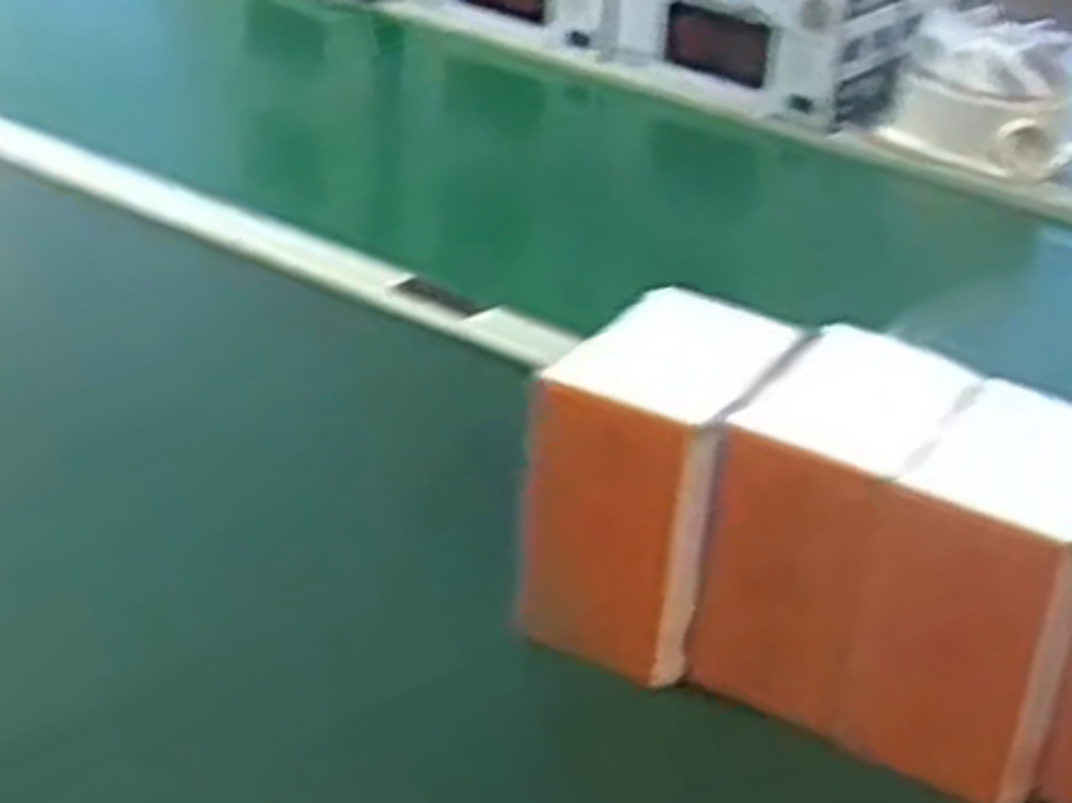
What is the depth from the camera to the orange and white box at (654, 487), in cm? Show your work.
Edges: (695, 291), (564, 653)
Real size parallel to the image plane ≈ 14.6 cm
Size in pixels = √((695 - 564)² + (653 - 291)²) = 385 px
Focal length ≈ 1690 px
Depth = focal length · real size / size in pixels = 1690 · 14.6 / 385 = 64.1 cm
